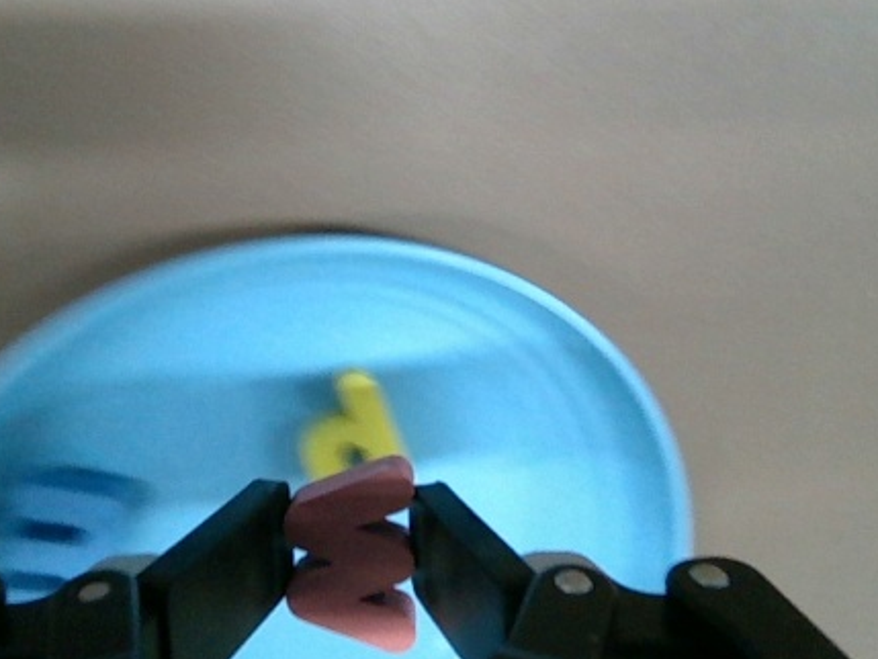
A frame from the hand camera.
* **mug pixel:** not in this picture
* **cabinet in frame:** false
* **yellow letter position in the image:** (x=342, y=424)
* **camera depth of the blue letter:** 7 inches
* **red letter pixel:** (x=350, y=557)
